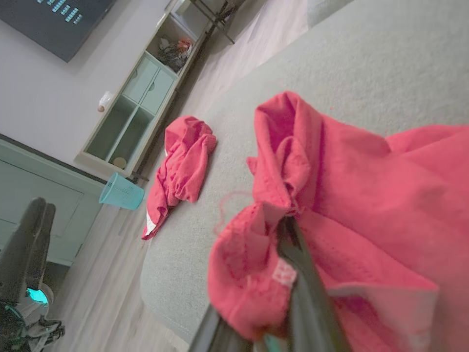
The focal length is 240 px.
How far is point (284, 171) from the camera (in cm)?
10.8
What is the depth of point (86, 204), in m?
2.465
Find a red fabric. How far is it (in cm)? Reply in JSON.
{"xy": [436, 209], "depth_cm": 10.6}
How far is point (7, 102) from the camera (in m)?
1.676
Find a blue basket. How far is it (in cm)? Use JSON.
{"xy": [123, 194], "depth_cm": 181.4}
